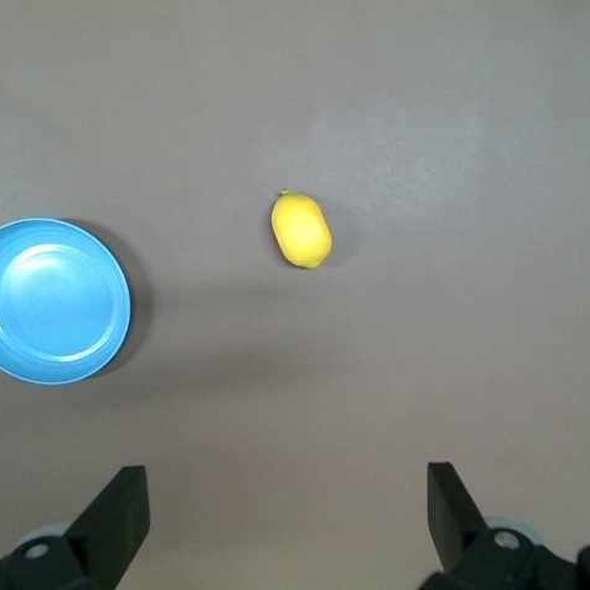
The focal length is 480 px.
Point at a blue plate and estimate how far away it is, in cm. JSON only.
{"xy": [44, 300], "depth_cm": 57.1}
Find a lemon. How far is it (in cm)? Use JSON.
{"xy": [301, 232], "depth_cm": 52.7}
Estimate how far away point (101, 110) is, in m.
0.548
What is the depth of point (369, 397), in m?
0.603
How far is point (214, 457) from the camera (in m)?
0.613
